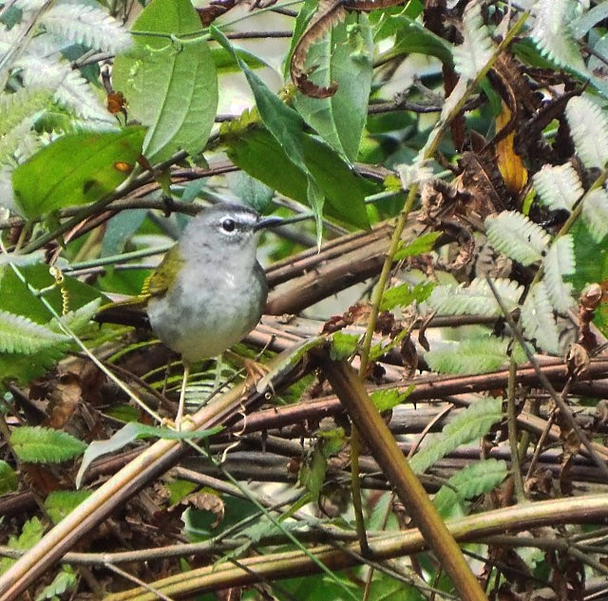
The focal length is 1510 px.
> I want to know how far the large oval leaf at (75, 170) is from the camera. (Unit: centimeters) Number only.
52.7
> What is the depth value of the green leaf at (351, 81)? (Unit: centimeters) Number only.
51.5
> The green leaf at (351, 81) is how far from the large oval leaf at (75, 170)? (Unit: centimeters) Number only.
10.1
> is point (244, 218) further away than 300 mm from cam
yes
